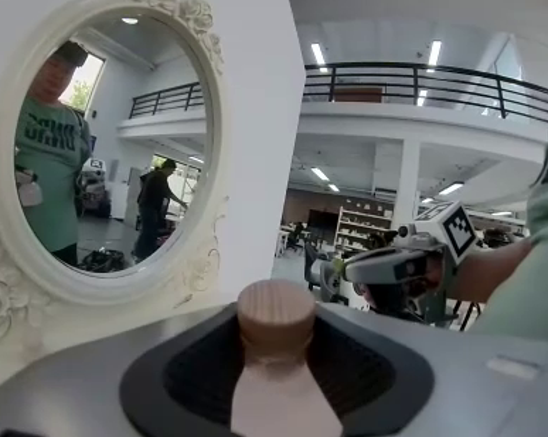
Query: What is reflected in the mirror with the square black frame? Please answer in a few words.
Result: The mirror's frame is oval and cream-white; it reflects people and a room.
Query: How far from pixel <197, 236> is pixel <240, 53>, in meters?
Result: 0.58
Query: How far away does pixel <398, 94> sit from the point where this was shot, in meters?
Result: 2.80
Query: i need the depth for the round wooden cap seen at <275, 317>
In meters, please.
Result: 0.09
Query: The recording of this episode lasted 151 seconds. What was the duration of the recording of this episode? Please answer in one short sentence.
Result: The recording lasted 151 seconds.
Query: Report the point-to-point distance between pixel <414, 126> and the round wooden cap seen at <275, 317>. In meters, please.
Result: 3.29
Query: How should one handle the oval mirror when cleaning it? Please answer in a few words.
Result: Gently, with a soft cloth.
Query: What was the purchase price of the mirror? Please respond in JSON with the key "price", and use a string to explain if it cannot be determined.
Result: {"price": "cannot be determined from the photo"}
